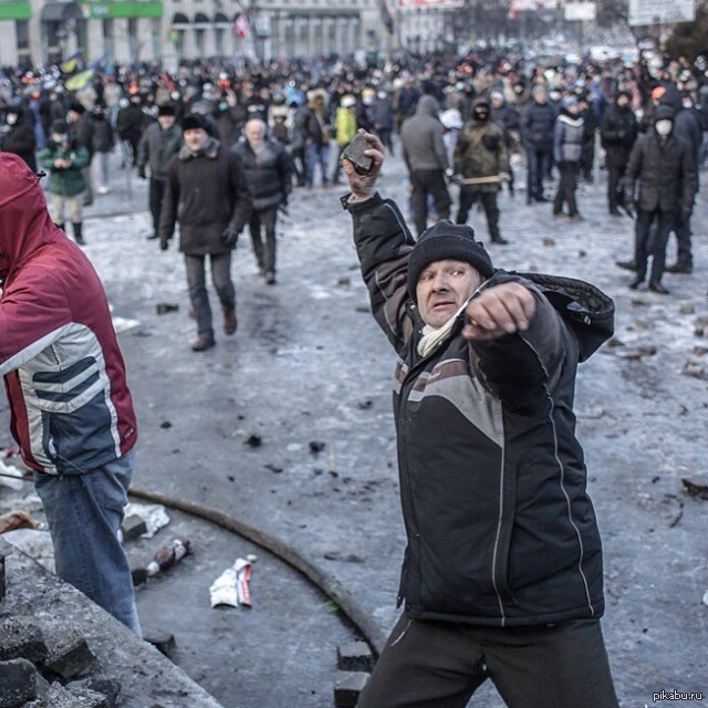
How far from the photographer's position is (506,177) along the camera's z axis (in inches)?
521

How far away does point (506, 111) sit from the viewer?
19438 millimetres

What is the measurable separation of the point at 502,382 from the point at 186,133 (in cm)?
716

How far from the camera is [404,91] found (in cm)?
2616

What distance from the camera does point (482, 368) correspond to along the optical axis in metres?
2.68

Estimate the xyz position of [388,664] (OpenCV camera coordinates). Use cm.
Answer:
(10, 89, 314)

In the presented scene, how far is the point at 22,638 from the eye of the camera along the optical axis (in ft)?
11.5

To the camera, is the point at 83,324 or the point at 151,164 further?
the point at 151,164

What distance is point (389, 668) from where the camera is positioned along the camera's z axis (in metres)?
3.13

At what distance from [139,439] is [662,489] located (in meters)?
3.42

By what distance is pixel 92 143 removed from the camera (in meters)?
16.2

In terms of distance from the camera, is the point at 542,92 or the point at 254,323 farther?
the point at 542,92

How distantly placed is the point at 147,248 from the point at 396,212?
10.4 meters

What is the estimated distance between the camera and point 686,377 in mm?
8430

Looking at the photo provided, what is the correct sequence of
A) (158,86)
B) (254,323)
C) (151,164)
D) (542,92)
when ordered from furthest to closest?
(158,86)
(542,92)
(151,164)
(254,323)

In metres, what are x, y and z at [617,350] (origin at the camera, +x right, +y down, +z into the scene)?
(2.19, -0.03, 9.12)

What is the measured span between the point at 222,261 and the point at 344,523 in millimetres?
3944

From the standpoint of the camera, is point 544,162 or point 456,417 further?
point 544,162

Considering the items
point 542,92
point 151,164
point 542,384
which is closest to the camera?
point 542,384

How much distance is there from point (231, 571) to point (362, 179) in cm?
253

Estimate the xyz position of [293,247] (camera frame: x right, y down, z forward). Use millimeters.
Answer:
(-760, -1345, 13852)

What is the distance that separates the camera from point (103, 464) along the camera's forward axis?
4.00m

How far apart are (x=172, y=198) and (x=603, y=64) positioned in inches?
1296
